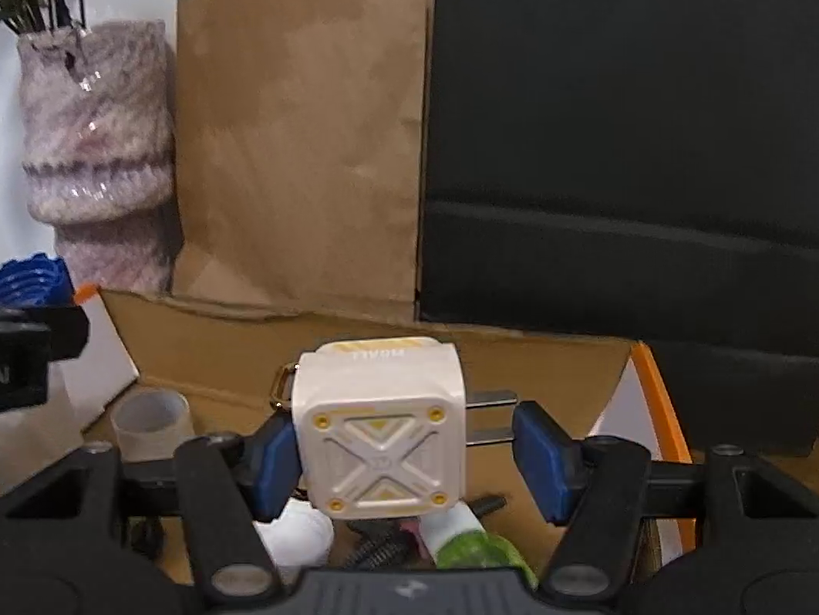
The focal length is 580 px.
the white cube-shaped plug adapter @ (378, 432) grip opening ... 3.8 cm
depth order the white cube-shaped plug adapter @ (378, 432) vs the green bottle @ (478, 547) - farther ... the green bottle
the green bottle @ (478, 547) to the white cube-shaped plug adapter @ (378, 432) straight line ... 8.9 cm
